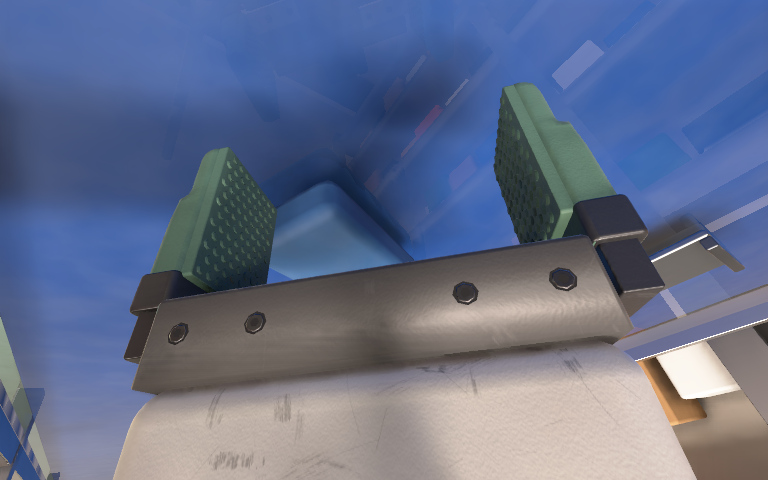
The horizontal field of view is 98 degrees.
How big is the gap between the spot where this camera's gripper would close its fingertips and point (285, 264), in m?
0.099

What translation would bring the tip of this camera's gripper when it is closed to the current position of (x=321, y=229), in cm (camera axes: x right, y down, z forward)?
(-2.8, 2.6, 4.8)

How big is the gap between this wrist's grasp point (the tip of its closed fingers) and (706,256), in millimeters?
408

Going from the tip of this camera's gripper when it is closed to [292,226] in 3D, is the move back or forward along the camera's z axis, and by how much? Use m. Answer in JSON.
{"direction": "forward", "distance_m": 0.048}

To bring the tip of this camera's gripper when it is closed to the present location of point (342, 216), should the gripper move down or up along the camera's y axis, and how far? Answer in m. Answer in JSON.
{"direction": "down", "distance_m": 0.019}

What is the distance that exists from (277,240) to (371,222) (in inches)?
2.26

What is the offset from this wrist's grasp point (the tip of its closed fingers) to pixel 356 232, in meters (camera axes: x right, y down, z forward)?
(-0.010, 0.027, 0.059)

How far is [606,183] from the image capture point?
0.256 feet

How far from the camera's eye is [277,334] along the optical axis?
0.066 meters

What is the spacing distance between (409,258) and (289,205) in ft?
0.335

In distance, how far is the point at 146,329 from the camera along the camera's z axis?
3.23 inches

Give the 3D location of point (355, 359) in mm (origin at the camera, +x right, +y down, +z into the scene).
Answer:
(-5, 22, 61)

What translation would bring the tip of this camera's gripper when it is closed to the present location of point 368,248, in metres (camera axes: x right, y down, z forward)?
(-0.004, 0.036, 0.071)

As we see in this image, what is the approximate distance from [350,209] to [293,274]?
0.059 m

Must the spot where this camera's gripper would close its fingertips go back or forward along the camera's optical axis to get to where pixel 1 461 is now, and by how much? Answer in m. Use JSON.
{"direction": "forward", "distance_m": 0.379}

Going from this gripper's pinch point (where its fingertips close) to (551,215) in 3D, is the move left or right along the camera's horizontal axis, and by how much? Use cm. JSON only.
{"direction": "right", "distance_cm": 4.6}

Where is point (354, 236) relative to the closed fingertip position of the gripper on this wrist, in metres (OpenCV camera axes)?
(-0.012, 0.029, 0.059)

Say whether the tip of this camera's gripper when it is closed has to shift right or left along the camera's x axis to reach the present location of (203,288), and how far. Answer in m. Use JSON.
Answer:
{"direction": "left", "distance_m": 0.047}

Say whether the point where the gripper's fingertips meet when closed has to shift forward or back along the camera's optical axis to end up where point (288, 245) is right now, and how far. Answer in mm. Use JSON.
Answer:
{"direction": "forward", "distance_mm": 55}

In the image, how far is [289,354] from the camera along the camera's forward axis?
6.4 cm
